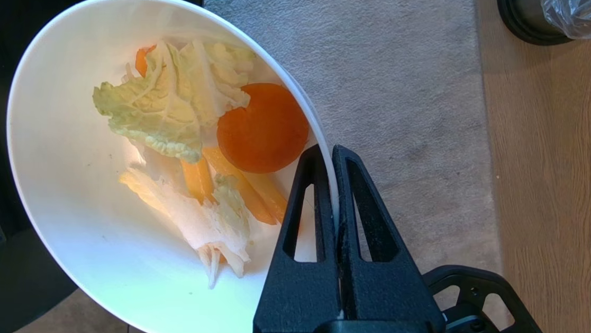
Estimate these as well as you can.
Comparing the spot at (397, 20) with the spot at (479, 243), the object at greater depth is the spot at (479, 243).
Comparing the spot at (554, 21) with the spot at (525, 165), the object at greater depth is the spot at (525, 165).
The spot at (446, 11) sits 69 centimeters from the camera.
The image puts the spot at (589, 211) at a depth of 78 centimeters.
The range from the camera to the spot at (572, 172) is 76 centimeters.
